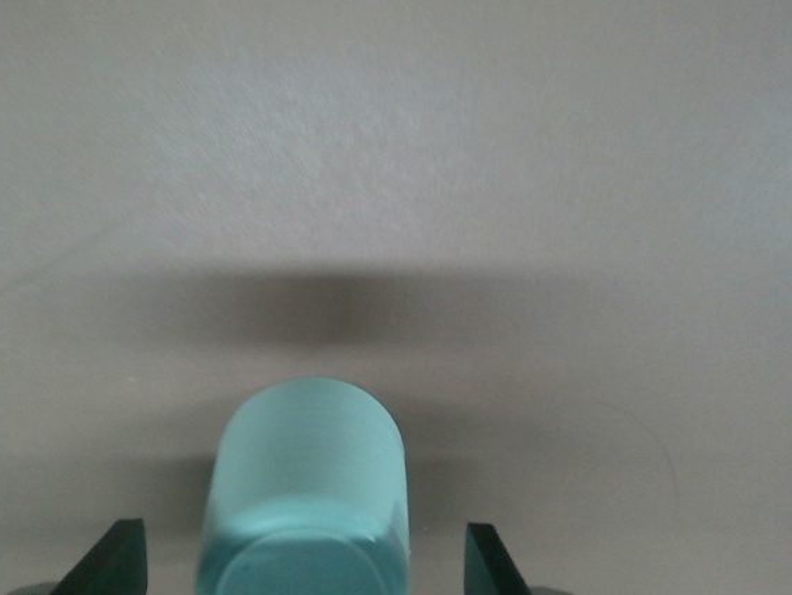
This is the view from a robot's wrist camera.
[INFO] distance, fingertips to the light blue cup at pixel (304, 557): 3.0cm
